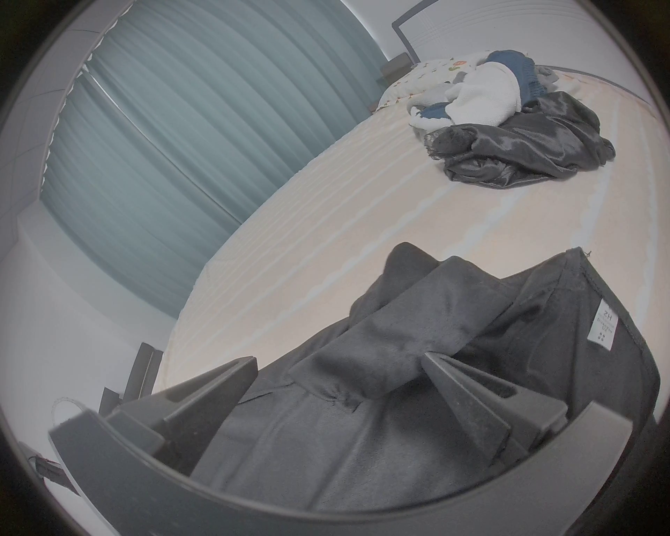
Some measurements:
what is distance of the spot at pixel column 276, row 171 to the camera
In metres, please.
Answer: About 1.219 metres.
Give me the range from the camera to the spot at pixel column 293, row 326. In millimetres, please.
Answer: Estimated at 207 millimetres.
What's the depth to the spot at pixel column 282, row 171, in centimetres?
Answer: Roughly 123.2 centimetres from the viewpoint.
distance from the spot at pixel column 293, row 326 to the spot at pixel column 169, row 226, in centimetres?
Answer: The distance is about 177.9 centimetres.
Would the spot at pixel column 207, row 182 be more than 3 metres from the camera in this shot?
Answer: nope
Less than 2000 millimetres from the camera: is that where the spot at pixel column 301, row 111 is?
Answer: yep
